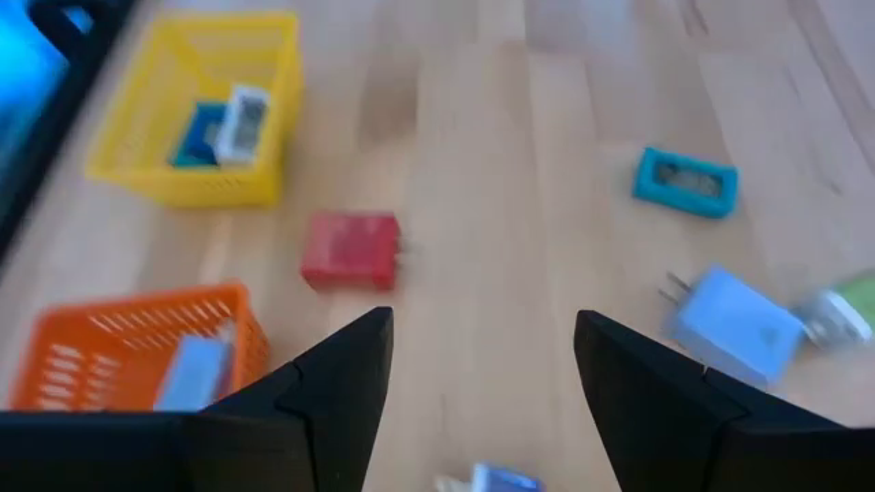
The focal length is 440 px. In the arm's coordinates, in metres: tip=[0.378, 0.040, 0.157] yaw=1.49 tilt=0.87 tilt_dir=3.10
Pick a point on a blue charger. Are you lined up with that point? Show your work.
Blue charger: at (685, 183)
Going straight down, the gripper lands at: (475, 427)
Offset right in the picture ≈ 0.150 m
Offset up in the picture ≈ 0.154 m
Picture right, in the arm's axes = (cos(yaw), sin(yaw)) = (cos(1.49), sin(1.49)) = (0.081, 0.997)
Picture up, in the arm's axes = (-sin(yaw), cos(yaw)) = (-0.997, 0.081)
Move = offset right × picture right + offset up × picture up = 0.150 × (0.081, 0.997) + 0.154 × (-0.997, 0.081) = (-0.141, 0.162) m
Goal = tip + move = (0.378, 0.040) + (-0.141, 0.162) = (0.237, 0.202) m
Length of the move = √((-0.141)² + 0.162²) = 0.215 m
Lined up (within 0.02 m)? 0.215 ≥ 0.02, so no
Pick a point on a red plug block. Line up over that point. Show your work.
Red plug block: at (350, 252)
Going straight down, the gripper lands at: (475, 427)
Offset right in the picture ≈ -0.074 m
Offset up in the picture ≈ 0.098 m
Picture right, in the arm's axes = (cos(yaw), sin(yaw)) = (cos(1.49), sin(1.49)) = (0.081, 0.997)
Picture up, in the arm's axes = (-sin(yaw), cos(yaw)) = (-0.997, 0.081)
Move = offset right × picture right + offset up × picture up = -0.074 × (0.081, 0.997) + 0.098 × (-0.997, 0.081) = (-0.104, -0.066) m
Goal = tip + move = (0.378, 0.040) + (-0.104, -0.066) = (0.274, -0.026) m
Length of the move = √((-0.104)² + (-0.066)²) = 0.123 m
Already lined up (within 0.02 m)? 0.123 ≥ 0.02, so no
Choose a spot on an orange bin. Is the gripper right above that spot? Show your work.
Orange bin: at (104, 343)
Going straight down, the gripper lands at: (475, 427)
Offset right in the picture ≈ -0.214 m
Offset up in the picture ≈ 0.041 m
Picture right, in the arm's axes = (cos(yaw), sin(yaw)) = (cos(1.49), sin(1.49)) = (0.081, 0.997)
Picture up, in the arm's axes = (-sin(yaw), cos(yaw)) = (-0.997, 0.081)
Move = offset right × picture right + offset up × picture up = -0.214 × (0.081, 0.997) + 0.041 × (-0.997, 0.081) = (-0.058, -0.210) m
Goal = tip + move = (0.378, 0.040) + (-0.058, -0.210) = (0.320, -0.170) m
Length of the move = √((-0.058)² + (-0.210)²) = 0.218 m
Lined up (within 0.02 m)? 0.218 ≥ 0.02, so no
